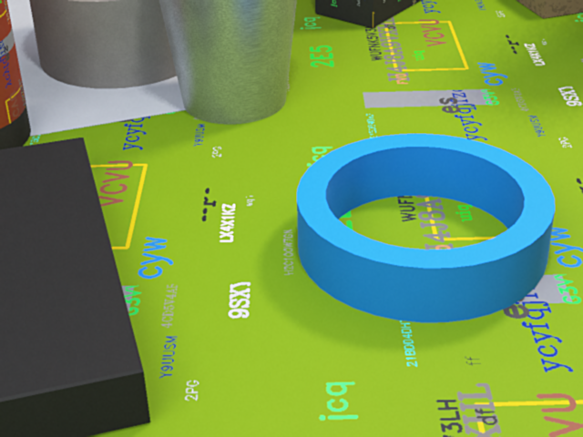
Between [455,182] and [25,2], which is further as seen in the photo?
[25,2]

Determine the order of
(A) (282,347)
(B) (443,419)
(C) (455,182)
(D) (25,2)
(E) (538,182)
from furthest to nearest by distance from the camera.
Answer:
1. (D) (25,2)
2. (C) (455,182)
3. (E) (538,182)
4. (A) (282,347)
5. (B) (443,419)

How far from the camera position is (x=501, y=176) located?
0.40 metres

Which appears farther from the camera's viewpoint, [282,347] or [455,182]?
[455,182]

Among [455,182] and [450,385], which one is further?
[455,182]

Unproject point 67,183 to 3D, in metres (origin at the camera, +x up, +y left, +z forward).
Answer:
(0.014, 0.090, 0.402)

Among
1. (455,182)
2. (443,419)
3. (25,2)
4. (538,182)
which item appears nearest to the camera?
(443,419)

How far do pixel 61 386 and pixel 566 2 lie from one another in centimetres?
41.3

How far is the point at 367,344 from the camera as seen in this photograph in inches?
13.75

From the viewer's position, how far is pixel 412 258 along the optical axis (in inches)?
13.81

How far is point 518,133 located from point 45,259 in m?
0.23

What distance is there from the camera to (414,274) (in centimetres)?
34.8

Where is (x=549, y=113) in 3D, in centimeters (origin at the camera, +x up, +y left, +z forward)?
(5.2, -12.7, 49.3)

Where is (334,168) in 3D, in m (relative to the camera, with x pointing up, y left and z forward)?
(0.020, -0.017, 0.404)

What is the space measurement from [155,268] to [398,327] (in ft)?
0.33

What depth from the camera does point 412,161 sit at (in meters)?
0.42

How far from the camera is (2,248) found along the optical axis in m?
0.36

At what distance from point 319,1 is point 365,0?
34mm

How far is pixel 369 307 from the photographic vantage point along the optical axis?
36.2cm

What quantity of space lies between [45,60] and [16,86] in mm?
79

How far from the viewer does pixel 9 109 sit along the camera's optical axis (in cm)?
46.2

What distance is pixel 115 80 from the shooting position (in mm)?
526

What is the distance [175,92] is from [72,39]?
0.193 ft
